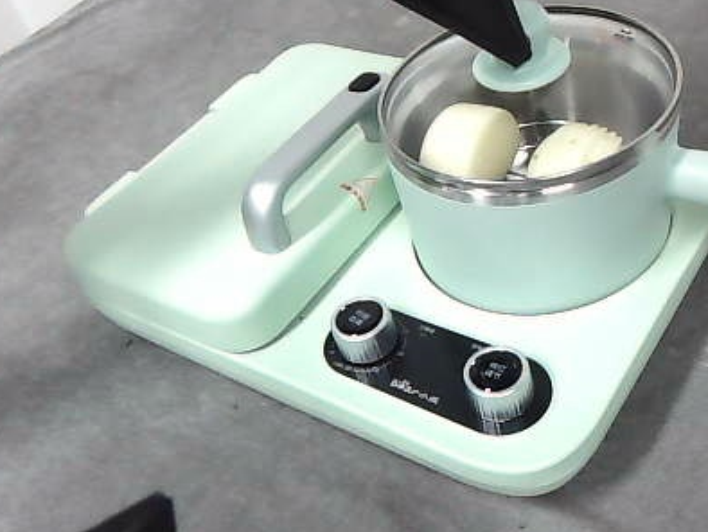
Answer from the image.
I'd like the distance from the camera to point (8, 223). Tell me briefly.
Answer:
Relative to the camera, point (8, 223) sits at a depth of 73.0 centimetres.
I'd like the distance from the camera to point (507, 270). Tell me briefly.
Answer:
Relative to the camera, point (507, 270) sits at a depth of 41.2 centimetres.
I'd like the distance from the camera to point (626, 430). Tell me briefly.
Answer:
Relative to the camera, point (626, 430) sits at a depth of 42.4 centimetres.
I'd like the distance from the camera to point (26, 60). Tell me briefly.
Answer:
Relative to the camera, point (26, 60) sits at a depth of 95.6 centimetres.
I'd like the distance from the camera to point (556, 347). Tell me briefly.
Answer:
Relative to the camera, point (556, 347) sits at a depth of 41.1 centimetres.
I'd like the distance from the camera to point (547, 520). Tell me briefly.
Answer:
Relative to the camera, point (547, 520) sits at a depth of 40.0 centimetres.
distance camera point (699, 304)
Tell me briefly.
Answer:
Point (699, 304) is at a depth of 47.0 centimetres.
